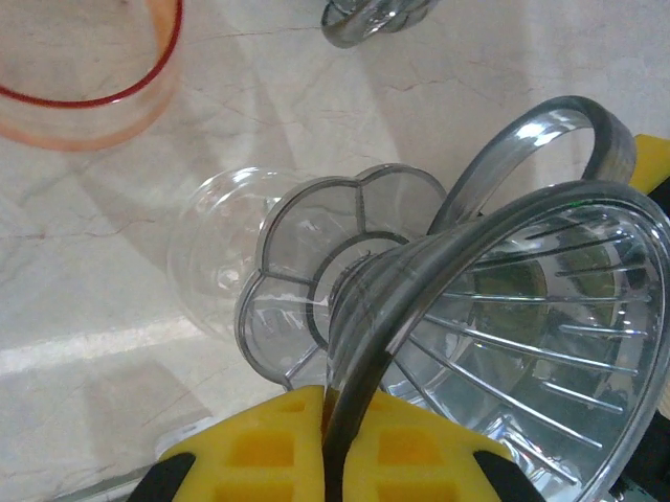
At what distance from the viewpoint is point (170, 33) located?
0.675 feet

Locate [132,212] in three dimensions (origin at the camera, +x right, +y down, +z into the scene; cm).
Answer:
(-10.5, -2.1, 21.8)

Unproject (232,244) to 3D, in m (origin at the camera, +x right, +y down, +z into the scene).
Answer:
(-0.059, -0.005, 0.251)

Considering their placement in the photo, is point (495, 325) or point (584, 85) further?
point (584, 85)

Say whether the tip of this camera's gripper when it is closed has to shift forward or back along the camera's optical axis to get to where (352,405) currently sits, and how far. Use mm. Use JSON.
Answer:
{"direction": "back", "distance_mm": 27}

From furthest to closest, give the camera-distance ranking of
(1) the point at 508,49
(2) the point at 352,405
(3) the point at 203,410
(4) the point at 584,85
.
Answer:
(4) the point at 584,85 → (1) the point at 508,49 → (3) the point at 203,410 → (2) the point at 352,405

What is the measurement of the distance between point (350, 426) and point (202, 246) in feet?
0.637

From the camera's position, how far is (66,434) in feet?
0.740

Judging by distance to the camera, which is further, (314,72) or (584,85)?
(584,85)

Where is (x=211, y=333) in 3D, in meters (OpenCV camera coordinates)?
(-0.073, 0.051, 0.257)

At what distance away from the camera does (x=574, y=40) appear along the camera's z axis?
14.86 inches

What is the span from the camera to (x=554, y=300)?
0.150 m

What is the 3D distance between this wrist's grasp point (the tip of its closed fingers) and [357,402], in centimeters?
2.9

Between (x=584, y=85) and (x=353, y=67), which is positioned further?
(x=584, y=85)

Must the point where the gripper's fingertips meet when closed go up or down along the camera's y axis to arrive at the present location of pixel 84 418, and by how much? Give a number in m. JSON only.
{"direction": "down", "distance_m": 0.059}

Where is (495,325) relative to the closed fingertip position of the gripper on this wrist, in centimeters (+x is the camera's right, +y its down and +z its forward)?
(6.4, -0.7, 6.6)

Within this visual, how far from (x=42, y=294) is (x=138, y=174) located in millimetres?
77

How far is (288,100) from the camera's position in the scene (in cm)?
24.9

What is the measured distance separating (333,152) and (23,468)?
0.253 metres

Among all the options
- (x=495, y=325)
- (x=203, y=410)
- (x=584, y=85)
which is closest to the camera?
(x=495, y=325)

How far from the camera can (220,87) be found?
0.744 feet

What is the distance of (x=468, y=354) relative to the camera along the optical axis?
161 millimetres

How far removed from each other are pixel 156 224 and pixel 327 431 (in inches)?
7.48

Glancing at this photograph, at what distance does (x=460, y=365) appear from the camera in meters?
0.161

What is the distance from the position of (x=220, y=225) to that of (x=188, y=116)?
6.3 centimetres

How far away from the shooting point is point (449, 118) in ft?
1.048

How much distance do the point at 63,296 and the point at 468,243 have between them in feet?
0.704
